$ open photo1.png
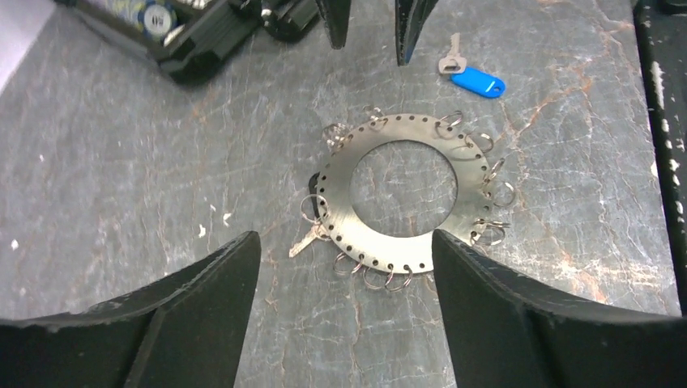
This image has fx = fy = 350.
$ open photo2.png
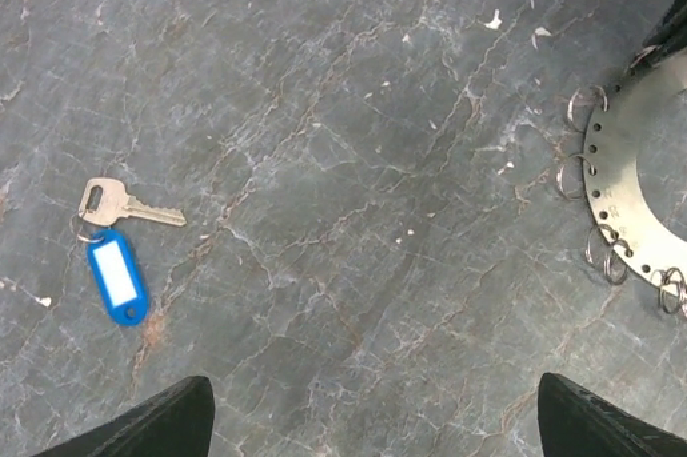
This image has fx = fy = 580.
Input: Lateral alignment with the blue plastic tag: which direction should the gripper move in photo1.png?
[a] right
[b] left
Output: a
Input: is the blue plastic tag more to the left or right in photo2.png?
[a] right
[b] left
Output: b
